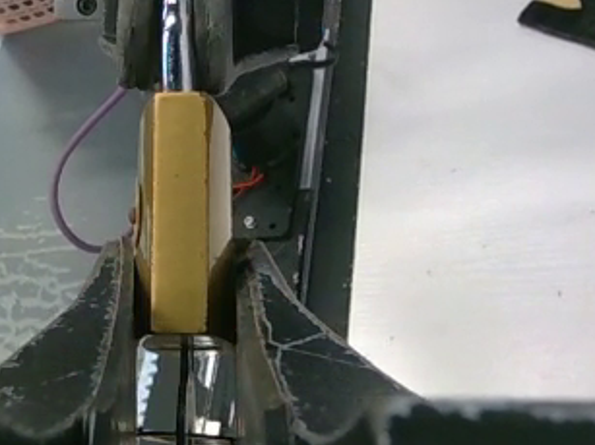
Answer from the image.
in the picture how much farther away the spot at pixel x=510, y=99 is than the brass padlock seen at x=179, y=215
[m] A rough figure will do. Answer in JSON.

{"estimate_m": 0.52}

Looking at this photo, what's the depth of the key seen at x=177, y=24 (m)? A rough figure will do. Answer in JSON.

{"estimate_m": 0.14}

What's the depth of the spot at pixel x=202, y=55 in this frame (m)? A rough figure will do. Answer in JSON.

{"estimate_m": 0.14}

